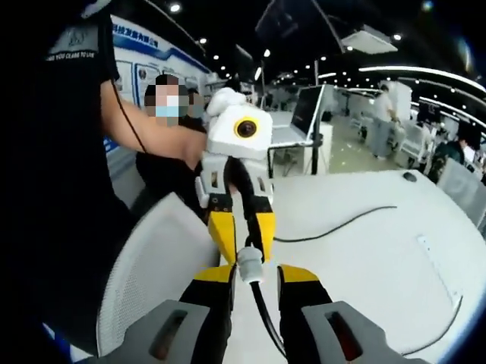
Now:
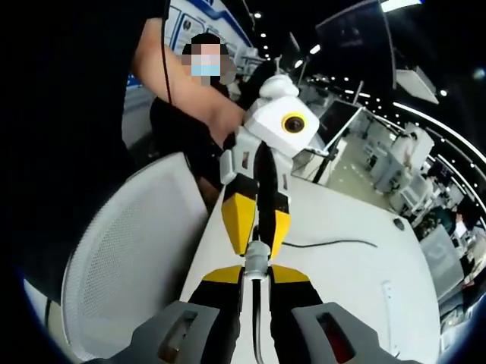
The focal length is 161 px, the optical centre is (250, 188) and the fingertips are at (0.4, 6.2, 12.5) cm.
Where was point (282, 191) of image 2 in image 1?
[259, 194]
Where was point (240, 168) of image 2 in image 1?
[211, 189]
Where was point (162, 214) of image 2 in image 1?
[174, 252]
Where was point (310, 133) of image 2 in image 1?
[266, 131]
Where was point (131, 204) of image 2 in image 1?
[142, 250]
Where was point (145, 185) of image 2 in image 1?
[150, 230]
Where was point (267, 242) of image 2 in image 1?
[258, 246]
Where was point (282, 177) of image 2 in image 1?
[257, 181]
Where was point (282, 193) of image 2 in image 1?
[260, 195]
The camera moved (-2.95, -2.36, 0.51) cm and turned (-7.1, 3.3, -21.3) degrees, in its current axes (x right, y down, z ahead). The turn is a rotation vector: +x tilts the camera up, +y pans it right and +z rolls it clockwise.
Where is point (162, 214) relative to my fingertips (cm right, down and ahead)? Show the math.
Match in image 1: (174, 252)
Lens distortion: too large to triangulate
Depth: about 29.0 cm
Right of the camera: about -18.0 cm
Down from the camera: about 5.4 cm
Offset = (right, down, depth) - fingertips = (-18.0, 5.4, 29.0) - (0.4, 6.2, 12.5) = (-18.4, -0.8, 16.5) cm
Is that point where the fingertips would close? no
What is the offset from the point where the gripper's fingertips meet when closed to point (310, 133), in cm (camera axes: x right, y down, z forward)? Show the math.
Match in image 1: (266, 131)
Lens distortion: too large to triangulate
Depth: about 15.7 cm
Right of the camera: about 6.4 cm
Down from the camera: about -5.9 cm
Offset = (right, down, depth) - fingertips = (6.4, -5.9, 15.7) - (0.4, 6.2, 12.5) = (6.0, -12.1, 3.2) cm
Is that point where the fingertips would close? no
